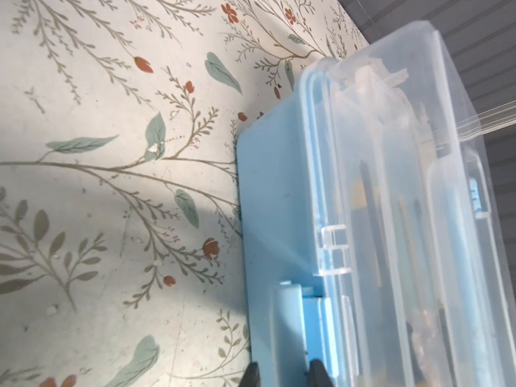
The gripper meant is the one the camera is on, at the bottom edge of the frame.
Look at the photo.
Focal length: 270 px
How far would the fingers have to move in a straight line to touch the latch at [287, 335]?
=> approx 13 mm
